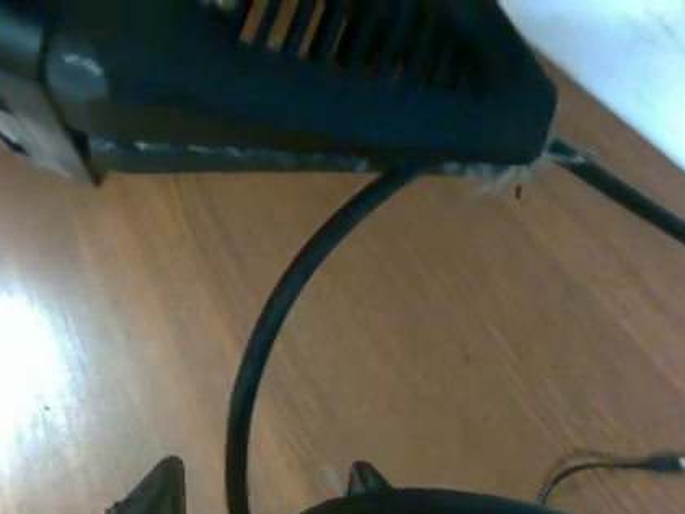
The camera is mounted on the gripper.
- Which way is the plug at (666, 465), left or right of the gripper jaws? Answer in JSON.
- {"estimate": "right"}
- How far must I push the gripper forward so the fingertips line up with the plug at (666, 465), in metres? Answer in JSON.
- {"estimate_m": 0.213}
